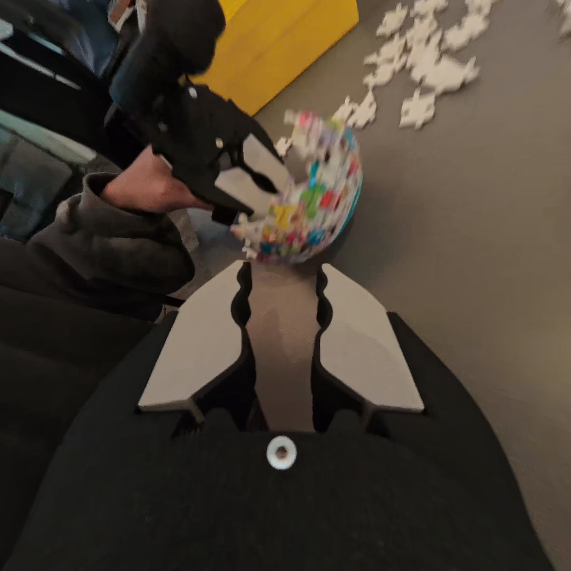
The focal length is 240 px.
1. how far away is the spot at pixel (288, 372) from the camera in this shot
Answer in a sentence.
The depth is 21.4 cm.
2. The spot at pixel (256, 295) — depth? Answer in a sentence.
The camera is 26.3 cm from the spot at pixel (256, 295).
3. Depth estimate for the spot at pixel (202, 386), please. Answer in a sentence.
That's 6.5 cm.
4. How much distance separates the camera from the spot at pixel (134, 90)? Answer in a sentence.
That's 16.0 cm.
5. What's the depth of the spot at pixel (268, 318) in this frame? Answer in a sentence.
I'd estimate 24.4 cm.
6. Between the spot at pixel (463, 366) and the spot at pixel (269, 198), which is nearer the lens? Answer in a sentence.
The spot at pixel (463, 366) is nearer the lens.
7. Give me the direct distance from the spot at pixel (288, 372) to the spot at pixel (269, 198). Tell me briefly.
Just about 15.9 cm.
